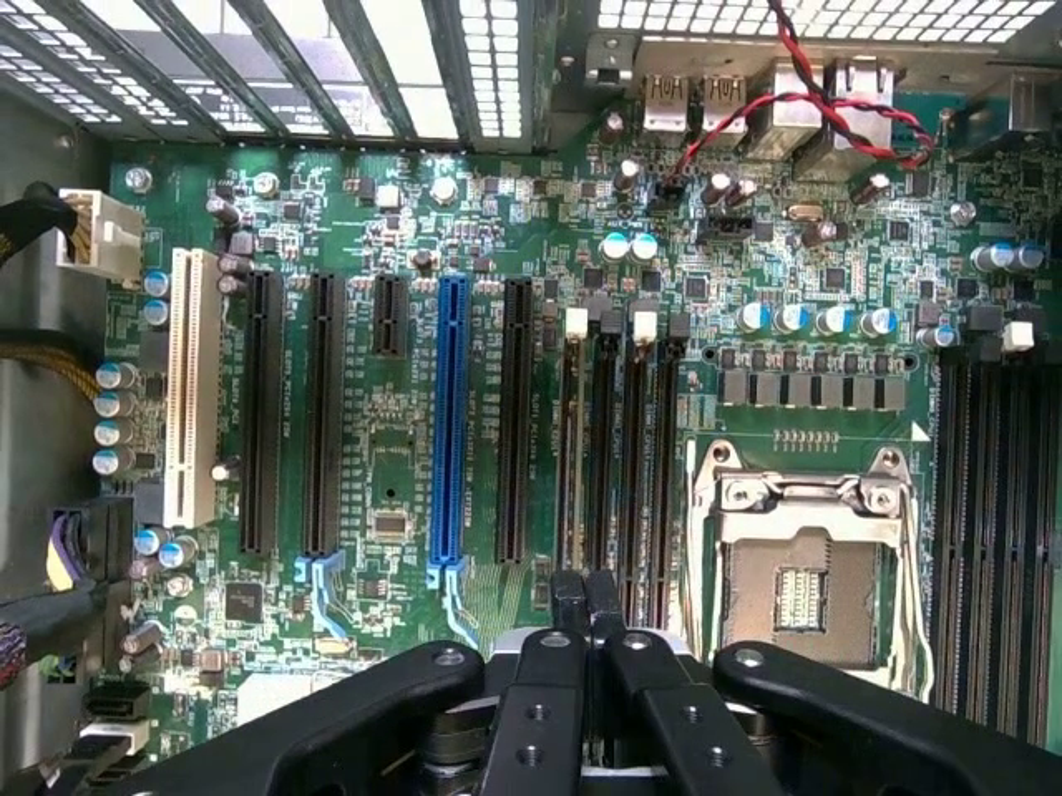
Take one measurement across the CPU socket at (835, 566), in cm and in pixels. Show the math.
Physical size ≈ 6.6 cm
Opposite edges: (714, 578), (917, 558)
Apparent size = sqrt((917 - 714)^2 + (578 - 558)^2) = 204 px
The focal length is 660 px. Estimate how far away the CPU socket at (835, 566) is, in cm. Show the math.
Depth = focal length * physical size / apparent size = 660 * 6.6 / 204 = 21.4 cm
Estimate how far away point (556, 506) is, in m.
0.211
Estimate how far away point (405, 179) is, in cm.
21.2
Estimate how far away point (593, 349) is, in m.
0.207
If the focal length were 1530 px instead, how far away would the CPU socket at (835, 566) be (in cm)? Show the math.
Depth = focal length * physical size / apparent size = 1530 * 6.6 / 204 = 49.5 cm
